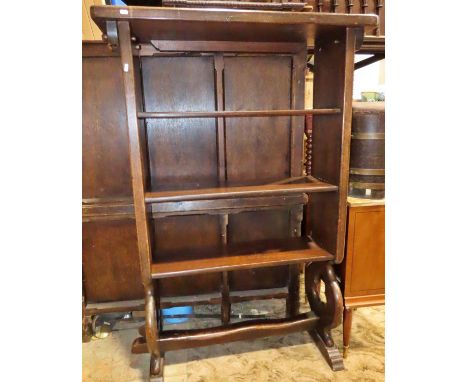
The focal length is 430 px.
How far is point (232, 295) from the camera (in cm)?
190.3
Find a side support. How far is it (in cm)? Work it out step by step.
Position in the image: (333, 136)
Edges: (335, 260), (337, 30)
Size in pixels = √((337 - 335)² + (260 - 30)²) = 230 px
Real size ≈ 83.2 cm
Depth = focal length × real size / size in pixels = 430 × 83.2 / 230 = 155.5 cm
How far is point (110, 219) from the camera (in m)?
1.77
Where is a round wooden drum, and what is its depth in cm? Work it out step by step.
Position in the image: (367, 151)
Edges: (366, 197), (369, 102)
Size in pixels = √((369 - 366)² + (197 - 102)²) = 95 px
Real size ≈ 35.5 cm
Depth = focal length × real size / size in pixels = 430 × 35.5 / 95 = 160.7 cm
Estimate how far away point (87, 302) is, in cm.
183.1
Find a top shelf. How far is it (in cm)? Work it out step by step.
Position in the image: (225, 24)
Edges: (93, 18), (375, 26)
Size in pixels = √((375 - 93)² + (26 - 18)²) = 282 px
Real size ≈ 89.4 cm
Depth = focal length × real size / size in pixels = 430 × 89.4 / 282 = 136.3 cm
